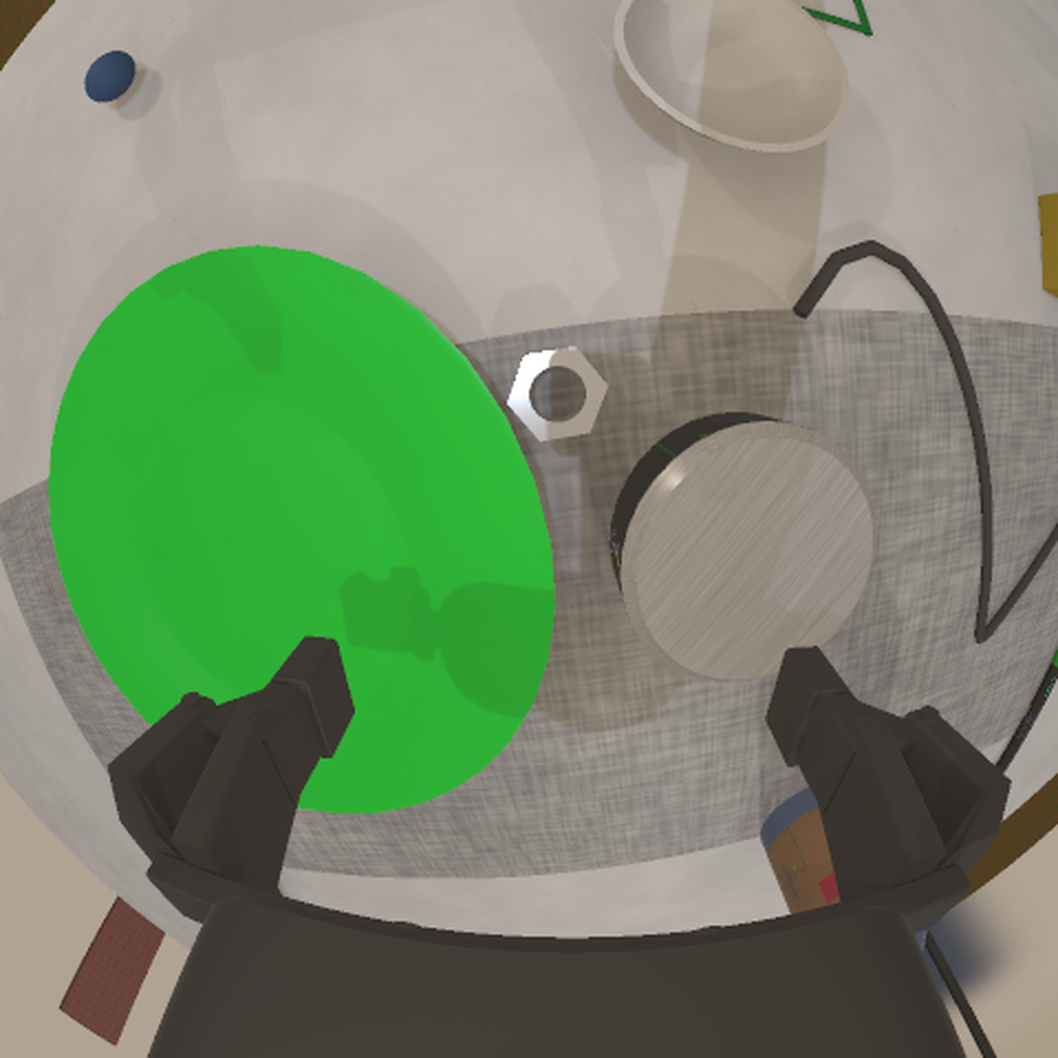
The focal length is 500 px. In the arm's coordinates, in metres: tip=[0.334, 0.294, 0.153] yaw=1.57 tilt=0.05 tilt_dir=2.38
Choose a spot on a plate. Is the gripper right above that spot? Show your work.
Plate: at (303, 512)
Spot straight below the gripper: (555, 577)
Gap right in the image ≈ -0.089 m
Gap up in the image ≈ 0.024 m
Image right, in the arm's axes = (cos(yaw), sin(yaw)) = (cos(1.57), sin(1.57)) = (0.001, 1.000)
Image up, in the arm's axes = (-sin(yaw), cos(yaw)) = (-1.000, 0.001)
Move = gap right × image right + gap up × image up = -0.089 × (0.001, 1.000) + 0.024 × (-1.000, 0.001) = (-0.024, -0.089) m
Goal = tip + move = (0.334, 0.294) + (-0.024, -0.089) = (0.310, 0.205) m
Distance to move = √((-0.024)² + (-0.089)²) = 0.092 m
Lined up (within 0.02 m)? 0.092 ≥ 0.02, so no
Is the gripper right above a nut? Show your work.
Nut: at (558, 426)
Spot straight below the gripper: (555, 577)
Gap right in the image ≈ 0.000 m
Gap up in the image ≈ 0.054 m
Image right, in the arm's axes = (cos(yaw), sin(yaw)) = (cos(1.57), sin(1.57)) = (0.001, 1.000)
Image up, in the arm's axes = (-sin(yaw), cos(yaw)) = (-1.000, 0.001)
Move = gap right × image right + gap up × image up = 0.000 × (0.001, 1.000) + 0.054 × (-1.000, 0.001) = (-0.054, 0.000) m
Goal = tip + move = (0.334, 0.294) + (-0.054, 0.000) = (0.280, 0.294) m
Distance to move = √((-0.054)² + 0.000²) = 0.054 m
Lined up (within 0.02 m)? 0.054 ≥ 0.02, so no
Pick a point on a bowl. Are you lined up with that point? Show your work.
Bowl: at (737, 69)
Spot straight below the gripper: (555, 577)
Gap right in the image ≈ 0.057 m
Gap up in the image ≈ 0.187 m
Image right, in the arm's axes = (cos(yaw), sin(yaw)) = (cos(1.57), sin(1.57)) = (0.001, 1.000)
Image up, in the arm's axes = (-sin(yaw), cos(yaw)) = (-1.000, 0.001)
Move = gap right × image right + gap up × image up = 0.057 × (0.001, 1.000) + 0.187 × (-1.000, 0.001) = (-0.187, 0.057) m
Goal = tip + move = (0.334, 0.294) + (-0.187, 0.057) = (0.147, 0.351) m
Distance to move = √((-0.187)² + 0.057²) = 0.195 m
Lined up (within 0.02 m)? 0.195 ≥ 0.02, so no
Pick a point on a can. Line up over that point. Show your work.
Can: at (741, 545)
Spot straight below the gripper: (555, 577)
Gap right in the image ≈ 0.051 m
Gap up in the image ≈ 0.025 m
Image right, in the arm's axes = (cos(yaw), sin(yaw)) = (cos(1.57), sin(1.57)) = (0.001, 1.000)
Image up, in the arm's axes = (-sin(yaw), cos(yaw)) = (-1.000, 0.001)
Move = gap right × image right + gap up × image up = 0.051 × (0.001, 1.000) + 0.025 × (-1.000, 0.001) = (-0.025, 0.051) m
Goal = tip + move = (0.334, 0.294) + (-0.025, 0.051) = (0.309, 0.345) m
Distance to move = √((-0.025)² + 0.051²) = 0.057 m
Lined up to begin with (within 0.02 m)? 0.057 ≥ 0.02, so no
